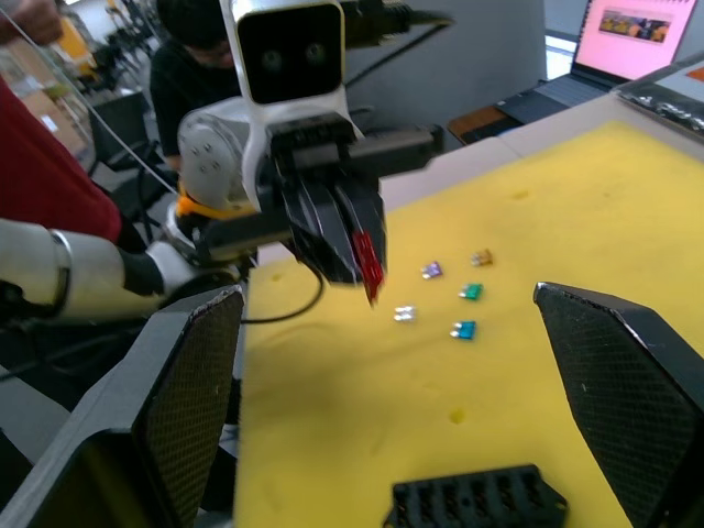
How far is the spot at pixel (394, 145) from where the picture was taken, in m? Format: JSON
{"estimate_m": 0.191}
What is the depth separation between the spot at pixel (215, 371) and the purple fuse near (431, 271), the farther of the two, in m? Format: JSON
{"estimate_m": 0.360}
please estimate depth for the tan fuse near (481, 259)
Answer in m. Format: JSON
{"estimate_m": 0.430}
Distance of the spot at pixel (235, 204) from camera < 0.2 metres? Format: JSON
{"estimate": false}
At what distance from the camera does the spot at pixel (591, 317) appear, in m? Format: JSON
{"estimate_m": 0.081}
